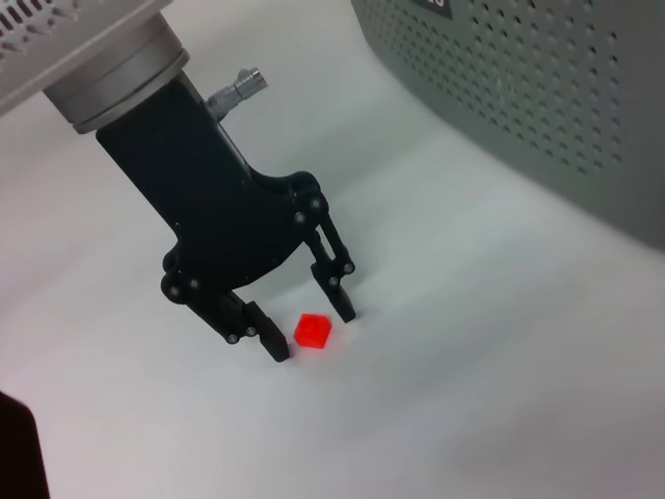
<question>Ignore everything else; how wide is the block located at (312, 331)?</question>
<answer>1.9 cm.</answer>
